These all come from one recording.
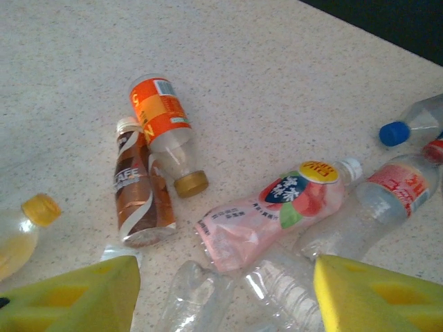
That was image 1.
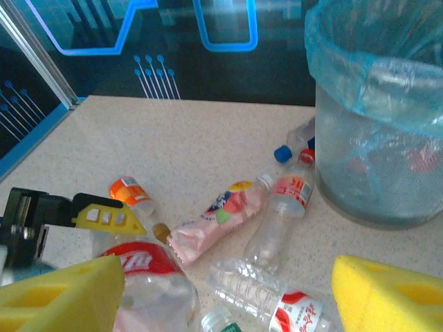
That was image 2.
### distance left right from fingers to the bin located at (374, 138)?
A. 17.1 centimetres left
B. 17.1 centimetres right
B. 17.1 centimetres right

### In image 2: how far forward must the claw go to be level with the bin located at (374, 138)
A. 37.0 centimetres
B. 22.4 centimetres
B. 22.4 centimetres

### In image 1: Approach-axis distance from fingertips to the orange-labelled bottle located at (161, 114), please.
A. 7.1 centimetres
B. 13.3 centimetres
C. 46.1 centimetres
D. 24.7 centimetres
D. 24.7 centimetres

